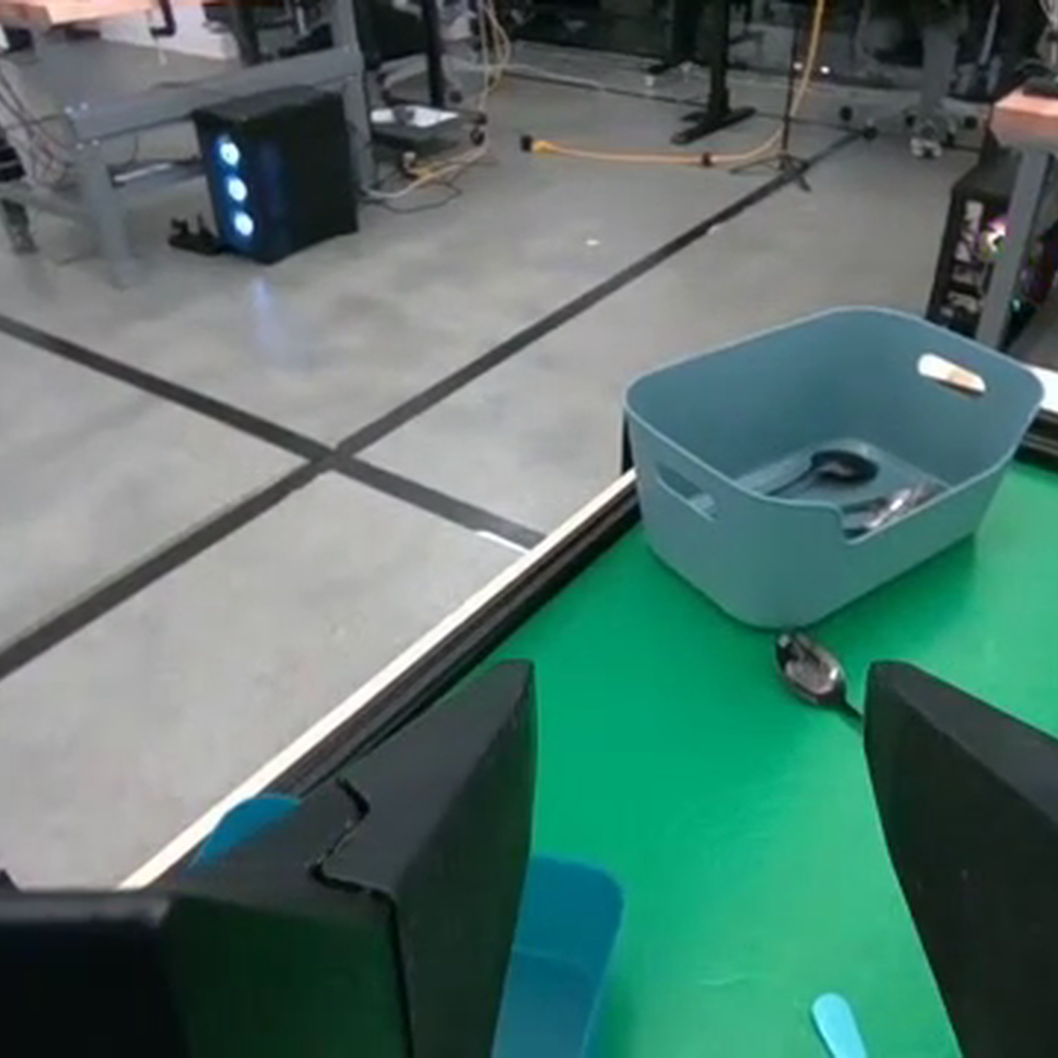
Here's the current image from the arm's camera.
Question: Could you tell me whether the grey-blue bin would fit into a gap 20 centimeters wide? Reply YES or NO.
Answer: NO.

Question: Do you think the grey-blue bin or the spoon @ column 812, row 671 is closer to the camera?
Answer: spoon

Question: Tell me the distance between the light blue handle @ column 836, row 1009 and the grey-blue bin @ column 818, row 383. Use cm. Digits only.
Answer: 47.7

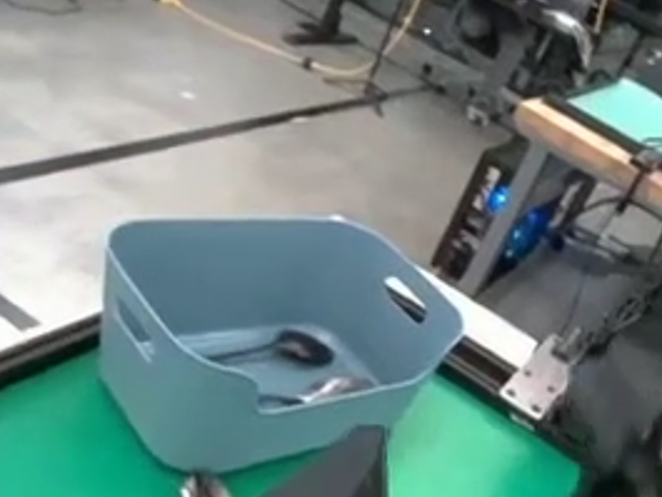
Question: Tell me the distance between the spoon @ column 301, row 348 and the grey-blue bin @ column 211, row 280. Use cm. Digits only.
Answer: 10.8

